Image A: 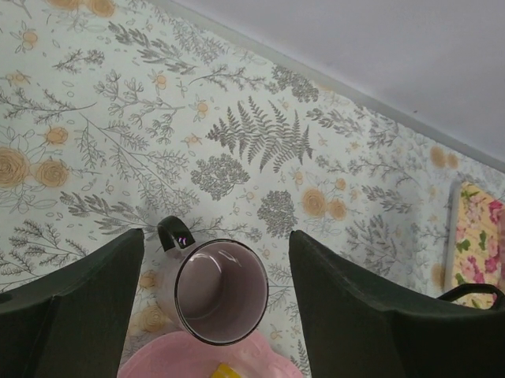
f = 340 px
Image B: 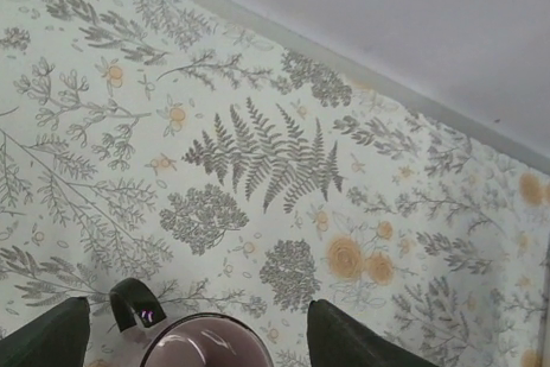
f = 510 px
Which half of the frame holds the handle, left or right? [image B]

left

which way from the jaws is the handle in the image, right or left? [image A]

left

